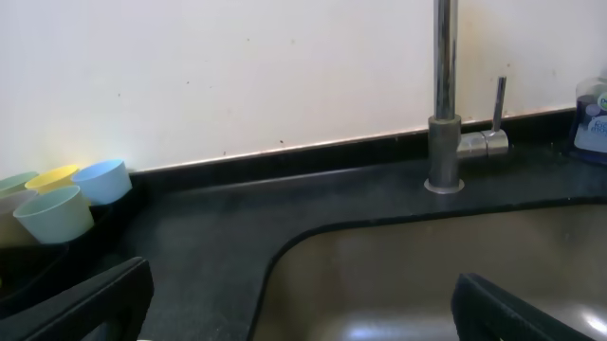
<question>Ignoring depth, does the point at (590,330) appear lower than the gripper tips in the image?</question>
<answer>Yes.</answer>
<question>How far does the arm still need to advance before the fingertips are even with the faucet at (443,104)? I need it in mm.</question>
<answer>Around 296 mm to go.</answer>
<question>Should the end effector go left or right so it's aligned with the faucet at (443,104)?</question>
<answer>The answer is right.</answer>
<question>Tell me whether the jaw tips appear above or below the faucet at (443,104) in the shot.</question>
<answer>The jaw tips appear below the faucet at (443,104) in the shot.</answer>
